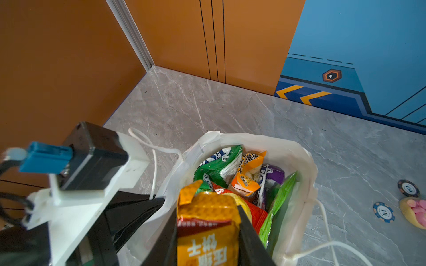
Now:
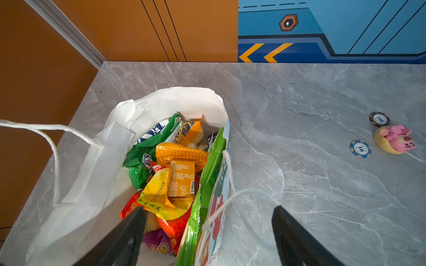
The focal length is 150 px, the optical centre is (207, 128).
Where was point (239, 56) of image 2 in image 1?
[276, 91]
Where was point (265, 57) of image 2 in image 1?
[301, 98]
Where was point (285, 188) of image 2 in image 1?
hidden
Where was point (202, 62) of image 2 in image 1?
[240, 88]
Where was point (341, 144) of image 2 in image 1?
[364, 201]
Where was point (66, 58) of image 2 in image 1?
[125, 57]
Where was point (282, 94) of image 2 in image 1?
[312, 137]
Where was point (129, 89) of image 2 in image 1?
[171, 96]
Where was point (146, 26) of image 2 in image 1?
[200, 47]
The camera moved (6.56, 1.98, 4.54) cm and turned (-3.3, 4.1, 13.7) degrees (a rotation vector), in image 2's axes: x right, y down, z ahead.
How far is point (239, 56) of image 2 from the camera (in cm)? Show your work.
Same point in image 1: (276, 91)
Lens distortion: small, but non-square pixels can throw off triangulation
Depth by eye ≈ 52.9 cm
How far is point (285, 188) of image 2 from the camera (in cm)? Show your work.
Same point in image 1: hidden, so can't triangulate
Depth by eye ≈ 35.0 cm
